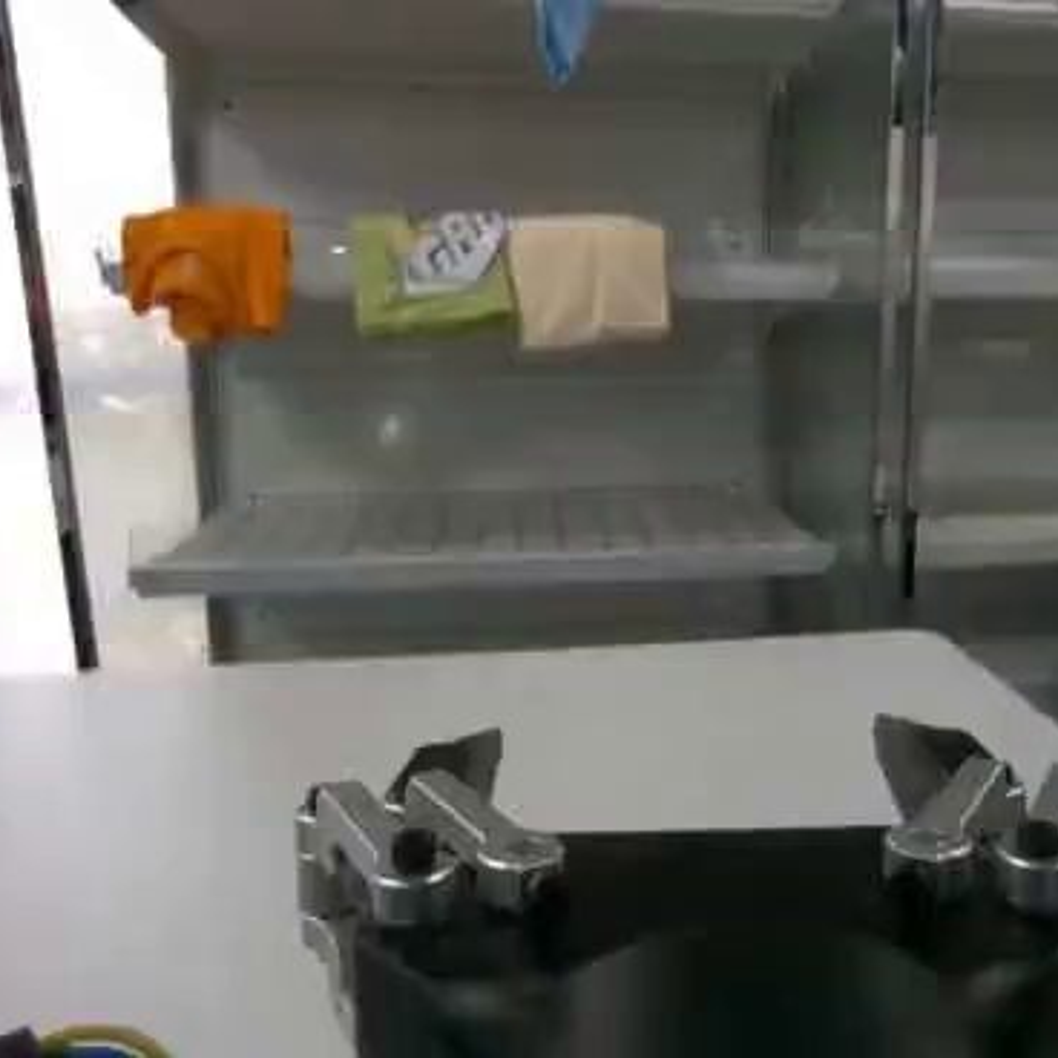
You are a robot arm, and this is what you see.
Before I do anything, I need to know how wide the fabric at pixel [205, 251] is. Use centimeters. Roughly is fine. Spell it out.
nineteen centimetres
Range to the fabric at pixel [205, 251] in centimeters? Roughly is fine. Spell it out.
one hundred ten centimetres
